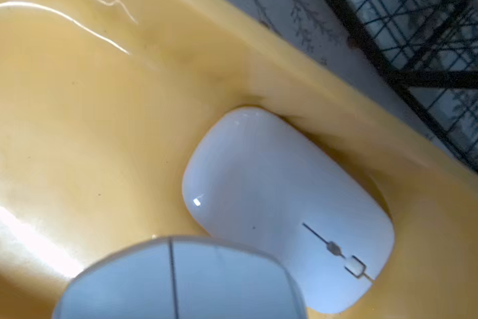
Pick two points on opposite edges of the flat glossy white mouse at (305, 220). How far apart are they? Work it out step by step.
Real span ~ 10.4 cm
Edges: (199, 143), (379, 274)
Span in pixels = sqrt((379 - 199)**2 + (274 - 143)**2) = 223 px
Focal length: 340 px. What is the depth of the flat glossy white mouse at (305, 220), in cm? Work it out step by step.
Depth = focal length * real span / span in pixels = 340 * 10.4 / 223 = 15.9 cm
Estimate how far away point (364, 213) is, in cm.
15.5
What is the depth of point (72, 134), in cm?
14.2
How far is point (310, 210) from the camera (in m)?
0.152
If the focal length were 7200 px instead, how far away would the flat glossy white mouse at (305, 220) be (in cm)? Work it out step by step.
Depth = focal length * real span / span in pixels = 7200 * 10.4 / 223 = 335.8 cm
